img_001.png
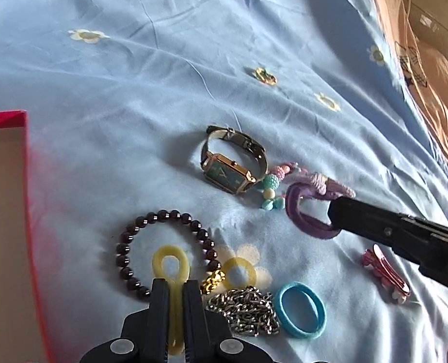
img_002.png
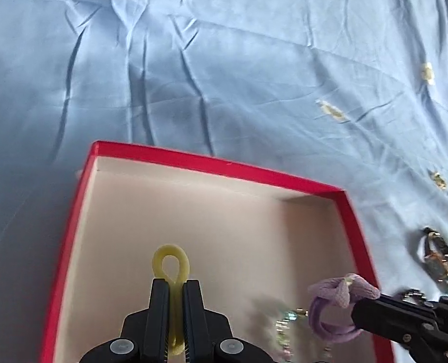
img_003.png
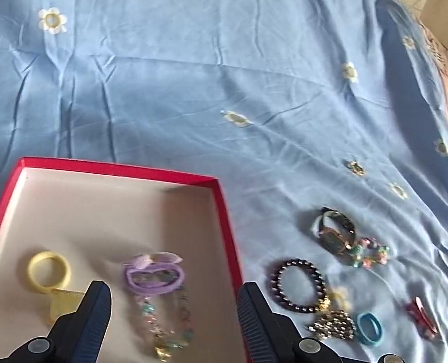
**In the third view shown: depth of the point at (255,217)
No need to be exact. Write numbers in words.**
Thirty-four centimetres

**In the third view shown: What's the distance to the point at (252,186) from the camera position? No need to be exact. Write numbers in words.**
Thirty-six centimetres

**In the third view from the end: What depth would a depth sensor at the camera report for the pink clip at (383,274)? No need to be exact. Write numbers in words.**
Twenty-two centimetres

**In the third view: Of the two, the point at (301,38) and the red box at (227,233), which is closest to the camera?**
The red box at (227,233)

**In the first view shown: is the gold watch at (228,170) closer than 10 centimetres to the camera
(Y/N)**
N

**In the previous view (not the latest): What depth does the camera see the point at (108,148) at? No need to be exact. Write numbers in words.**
Nineteen centimetres

